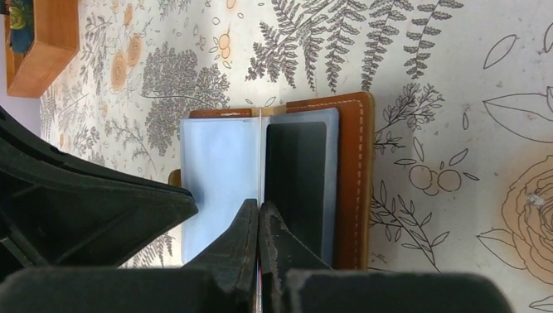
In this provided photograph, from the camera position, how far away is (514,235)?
118mm

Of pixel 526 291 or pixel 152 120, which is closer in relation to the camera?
pixel 526 291

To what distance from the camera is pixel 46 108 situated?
1.934 feet

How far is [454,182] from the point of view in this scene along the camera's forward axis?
5.15 inches

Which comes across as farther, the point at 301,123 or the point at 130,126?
the point at 130,126

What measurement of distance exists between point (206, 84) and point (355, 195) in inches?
6.07

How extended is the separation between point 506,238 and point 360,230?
4.7 centimetres

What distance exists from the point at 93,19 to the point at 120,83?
0.12 meters

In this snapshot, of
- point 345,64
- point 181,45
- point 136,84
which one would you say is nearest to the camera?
point 345,64

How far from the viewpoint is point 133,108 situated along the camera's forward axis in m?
0.33

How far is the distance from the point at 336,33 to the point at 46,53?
43.2 cm

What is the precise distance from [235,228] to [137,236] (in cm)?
11.8

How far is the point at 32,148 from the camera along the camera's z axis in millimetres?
177

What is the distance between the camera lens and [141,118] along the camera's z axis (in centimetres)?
31.7

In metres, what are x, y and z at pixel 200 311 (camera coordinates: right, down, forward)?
(-0.007, 0.014, 0.033)

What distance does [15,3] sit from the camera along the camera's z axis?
1.340 ft

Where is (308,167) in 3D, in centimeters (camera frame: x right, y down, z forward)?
(1.2, 0.4, 13.5)

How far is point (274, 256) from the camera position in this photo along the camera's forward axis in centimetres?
8.6

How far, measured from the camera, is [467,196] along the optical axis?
0.420 feet

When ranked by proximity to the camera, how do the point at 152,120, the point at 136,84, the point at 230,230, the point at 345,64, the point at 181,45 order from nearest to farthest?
the point at 230,230 → the point at 345,64 → the point at 181,45 → the point at 152,120 → the point at 136,84

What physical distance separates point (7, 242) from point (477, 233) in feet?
0.64

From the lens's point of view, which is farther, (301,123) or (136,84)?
(136,84)

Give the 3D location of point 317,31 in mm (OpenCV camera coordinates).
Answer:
(19, -61, 176)
